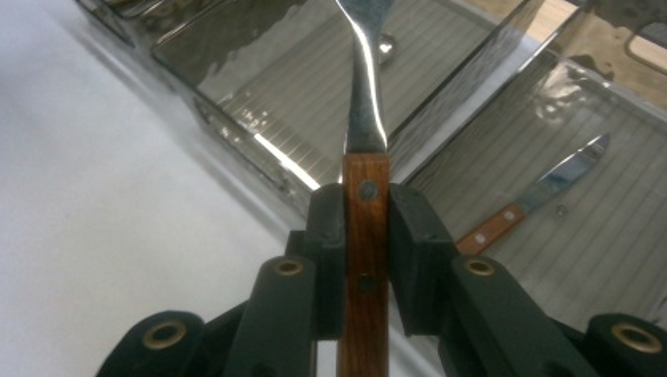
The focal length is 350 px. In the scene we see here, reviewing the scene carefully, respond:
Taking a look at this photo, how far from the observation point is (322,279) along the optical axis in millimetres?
70

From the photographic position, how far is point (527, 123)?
0.896ft

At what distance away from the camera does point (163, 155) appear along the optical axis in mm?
271

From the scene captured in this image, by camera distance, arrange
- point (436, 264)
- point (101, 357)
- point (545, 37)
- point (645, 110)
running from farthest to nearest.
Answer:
1. point (545, 37)
2. point (645, 110)
3. point (101, 357)
4. point (436, 264)

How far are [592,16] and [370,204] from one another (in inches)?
11.52

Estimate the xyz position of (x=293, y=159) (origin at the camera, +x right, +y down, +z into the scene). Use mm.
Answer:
(-30, -22, 264)

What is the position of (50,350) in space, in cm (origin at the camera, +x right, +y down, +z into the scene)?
(-17.6, 10.1, 21.4)

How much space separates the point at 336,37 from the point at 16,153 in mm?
282

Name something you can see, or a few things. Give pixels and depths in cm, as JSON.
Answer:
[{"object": "wood-handled knife", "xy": [538, 196], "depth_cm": 24.6}]

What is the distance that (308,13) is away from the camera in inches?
12.17

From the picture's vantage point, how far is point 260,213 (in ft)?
0.813

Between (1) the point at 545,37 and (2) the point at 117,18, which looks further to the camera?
(1) the point at 545,37

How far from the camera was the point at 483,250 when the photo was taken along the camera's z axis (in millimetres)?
228

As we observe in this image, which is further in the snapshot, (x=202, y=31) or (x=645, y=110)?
(x=645, y=110)

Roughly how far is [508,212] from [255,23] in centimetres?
23.3

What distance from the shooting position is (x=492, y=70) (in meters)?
0.286

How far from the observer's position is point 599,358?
0.053 meters

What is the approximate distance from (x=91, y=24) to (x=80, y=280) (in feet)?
0.823
